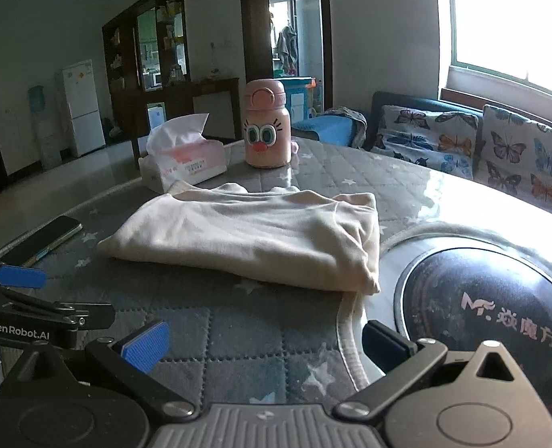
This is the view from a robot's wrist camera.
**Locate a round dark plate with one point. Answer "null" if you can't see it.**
column 494, row 313

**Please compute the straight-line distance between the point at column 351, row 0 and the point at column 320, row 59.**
208.4 centimeters.

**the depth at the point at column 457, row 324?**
20.2 centimeters.

